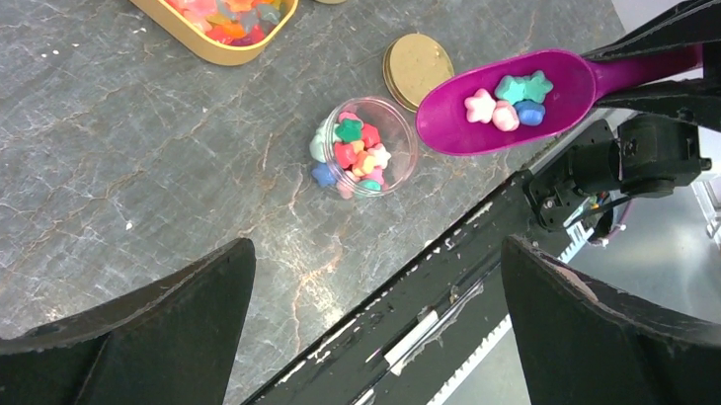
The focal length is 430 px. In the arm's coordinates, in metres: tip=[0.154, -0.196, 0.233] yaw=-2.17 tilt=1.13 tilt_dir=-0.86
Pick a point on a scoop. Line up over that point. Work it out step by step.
Scoop: at (585, 80)
Spot straight below the gripper: (245, 260)
Offset right in the image: about 0.176 m
Offset up in the image: about 0.114 m
Image right, in the arm's axes = (cos(yaw), sin(yaw)) = (cos(-2.17), sin(-2.17)) = (-0.564, -0.826)
Image up, in the arm's axes = (-sin(yaw), cos(yaw)) = (0.826, -0.564)
Move = offset right * image right + offset up * image up = 0.176 * (-0.564, -0.826) + 0.114 * (0.826, -0.564) = (-0.005, -0.210) m
New position = tip + move = (0.154, -0.196) + (-0.005, -0.210) = (0.149, -0.406) m
Length of the move = sqrt((-0.005)^2 + (-0.210)^2) = 0.210 m
Lined up before the move (within 0.02 m)? 0.210 >= 0.02, so no
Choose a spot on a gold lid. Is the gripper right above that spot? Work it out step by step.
Gold lid: at (416, 60)
Spot straight below the gripper: (245, 260)
Offset right in the image: about 0.160 m
Offset up in the image: about 0.205 m
Image right, in the arm's axes = (cos(yaw), sin(yaw)) = (cos(-2.17), sin(-2.17)) = (-0.564, -0.826)
Image up, in the arm's axes = (-sin(yaw), cos(yaw)) = (0.826, -0.564)
Move = offset right * image right + offset up * image up = 0.160 * (-0.564, -0.826) + 0.205 * (0.826, -0.564) = (0.079, -0.248) m
New position = tip + move = (0.154, -0.196) + (0.079, -0.248) = (0.233, -0.444) m
Length of the move = sqrt(0.079^2 + (-0.248)^2) = 0.260 m
Lined up (within 0.02 m)? 0.260 >= 0.02, so no
